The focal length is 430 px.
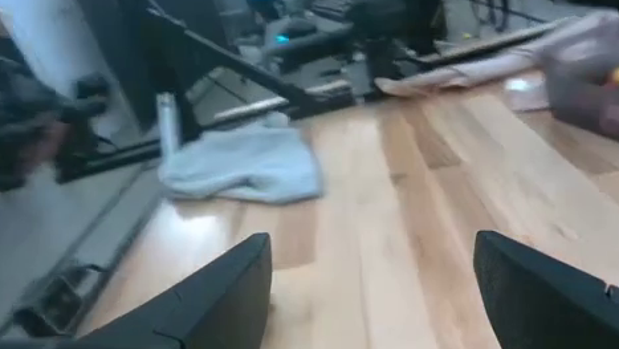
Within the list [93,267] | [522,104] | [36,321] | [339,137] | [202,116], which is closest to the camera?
[36,321]

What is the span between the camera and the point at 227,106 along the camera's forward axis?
2.800 feet

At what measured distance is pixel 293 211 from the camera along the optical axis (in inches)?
19.37

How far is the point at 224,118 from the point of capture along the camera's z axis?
83.1 cm

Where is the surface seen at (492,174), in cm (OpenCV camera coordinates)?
(19.0, 0.0, 43.7)

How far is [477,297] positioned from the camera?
305mm

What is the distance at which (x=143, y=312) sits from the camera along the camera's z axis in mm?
67

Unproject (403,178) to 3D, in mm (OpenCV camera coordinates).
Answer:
(107, 5, 482)

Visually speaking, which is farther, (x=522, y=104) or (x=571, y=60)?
(x=522, y=104)

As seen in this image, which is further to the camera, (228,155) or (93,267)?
(228,155)

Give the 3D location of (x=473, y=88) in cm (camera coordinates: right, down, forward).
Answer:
(25.6, -13.4, 65.7)

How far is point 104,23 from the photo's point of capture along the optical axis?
10.741 ft

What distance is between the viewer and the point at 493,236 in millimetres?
98

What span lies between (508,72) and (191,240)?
0.522 meters

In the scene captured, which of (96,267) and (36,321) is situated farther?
(96,267)

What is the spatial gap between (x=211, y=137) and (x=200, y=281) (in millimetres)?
626

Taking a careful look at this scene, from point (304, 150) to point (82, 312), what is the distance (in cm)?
32.8

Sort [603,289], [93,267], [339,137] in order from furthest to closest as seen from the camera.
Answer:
[339,137], [93,267], [603,289]

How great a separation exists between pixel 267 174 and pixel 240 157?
0.324 ft

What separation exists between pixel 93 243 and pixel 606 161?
0.598 metres

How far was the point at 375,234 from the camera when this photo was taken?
0.408 m

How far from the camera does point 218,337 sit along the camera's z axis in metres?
0.071

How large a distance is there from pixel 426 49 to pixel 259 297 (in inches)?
43.86
